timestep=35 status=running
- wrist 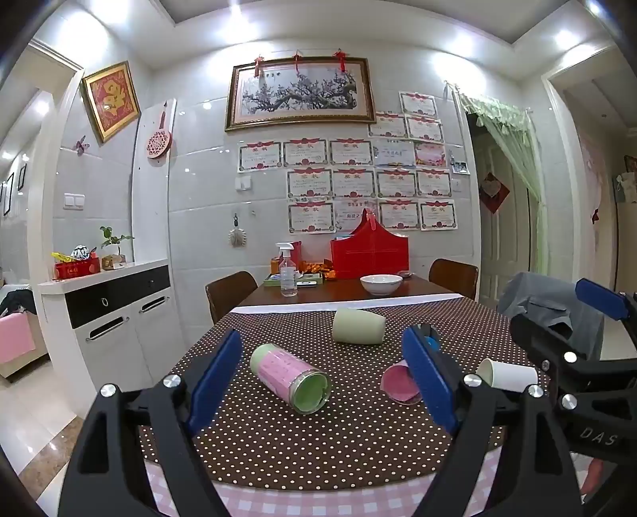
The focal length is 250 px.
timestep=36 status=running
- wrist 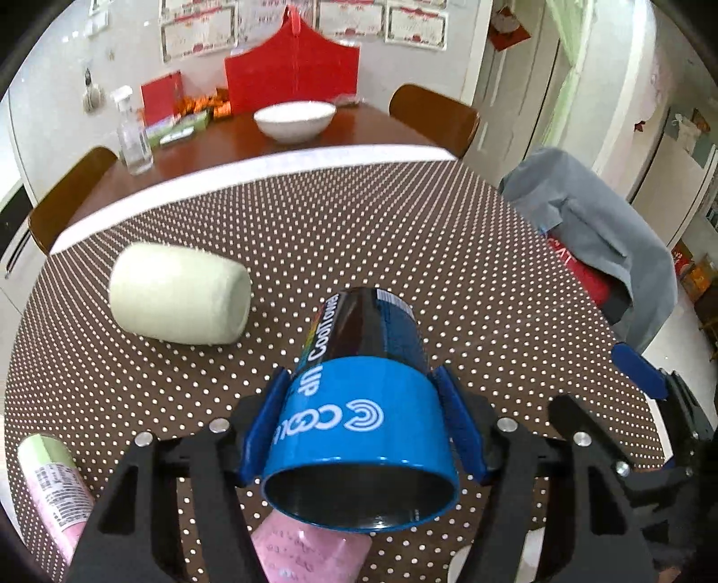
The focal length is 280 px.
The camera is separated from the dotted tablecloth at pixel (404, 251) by 28.6 centimetres.
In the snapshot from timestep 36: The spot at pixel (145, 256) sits 15.8 centimetres from the camera.
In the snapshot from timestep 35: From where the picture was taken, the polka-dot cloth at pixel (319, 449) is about 23.2 centimetres away.
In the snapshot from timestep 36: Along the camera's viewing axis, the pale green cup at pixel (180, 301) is 15.7 centimetres out.
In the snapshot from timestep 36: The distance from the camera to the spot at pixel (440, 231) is 31.4 centimetres.
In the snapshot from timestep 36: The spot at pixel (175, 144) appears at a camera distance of 50.8 centimetres.
